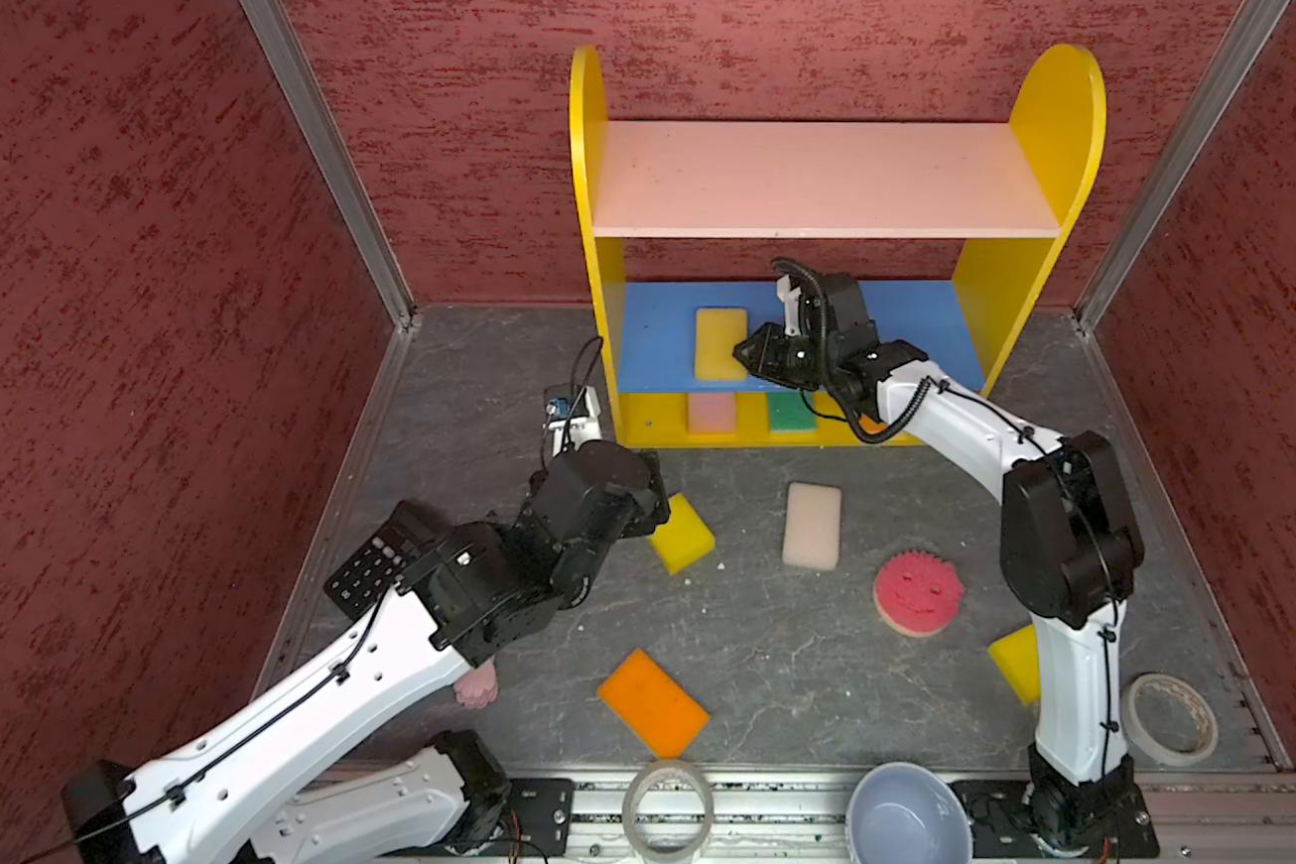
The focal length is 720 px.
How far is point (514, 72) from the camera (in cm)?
94.3
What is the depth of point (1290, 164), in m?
0.849
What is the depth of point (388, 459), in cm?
104.8
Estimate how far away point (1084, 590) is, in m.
0.551
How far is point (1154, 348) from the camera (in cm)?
110.8
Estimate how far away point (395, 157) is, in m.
1.051
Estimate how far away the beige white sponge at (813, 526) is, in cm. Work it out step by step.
Opposite edges: (813, 483), (813, 569)
Real size: about 11.8 cm
Size in the image = 569 - 483 = 86 px
Depth = focal length * real size / size in the image = 720 * 11.8 / 86 = 98.8 cm
